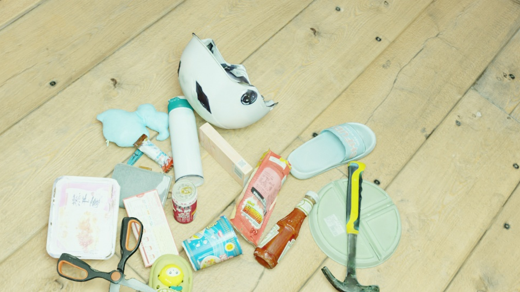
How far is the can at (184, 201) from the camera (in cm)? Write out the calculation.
Edge pixels: (184, 179), (184, 223)
Physical size ≈ 9.6 cm
Apparent size = 223 − 179 = 44 px
Focal length ≈ 490 px
Depth = focal length × physical size ÷ apparent size = 490 × 9.6 ÷ 44 = 106.9 cm
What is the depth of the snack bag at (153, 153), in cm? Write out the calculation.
Edge pixels: (138, 138), (171, 167)
Physical size ≈ 10.2 cm
Apparent size = √((171 − 138)² + (167 − 138)²) = 44 px
Depth = focal length × physical size ÷ apparent size = 490 × 10.2 ÷ 44 = 113.6 cm
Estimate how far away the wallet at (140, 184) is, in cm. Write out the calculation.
Edge pixels: (111, 177), (171, 177)
Physical size ≈ 13.6 cm
Apparent size = 171 − 111 = 60 px
Depth = focal length × physical size ÷ apparent size = 490 × 13.6 ÷ 60 = 111.1 cm
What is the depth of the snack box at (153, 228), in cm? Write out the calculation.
Edge pixels: (128, 197), (151, 266)
Physical size ≈ 15.8 cm
Apparent size = √((151 − 128)² + (266 − 197)²) = 73 px
Depth = focal length × physical size ÷ apparent size = 490 × 15.8 ÷ 73 = 106.1 cm
